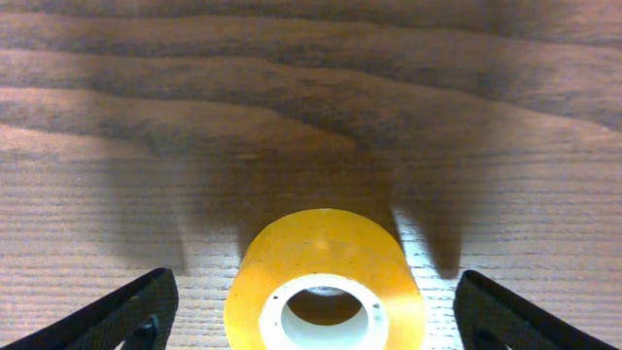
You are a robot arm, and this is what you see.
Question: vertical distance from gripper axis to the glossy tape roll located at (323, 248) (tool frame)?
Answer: 2.0 cm up.

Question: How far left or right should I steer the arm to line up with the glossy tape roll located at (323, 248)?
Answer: 0.4 cm right.

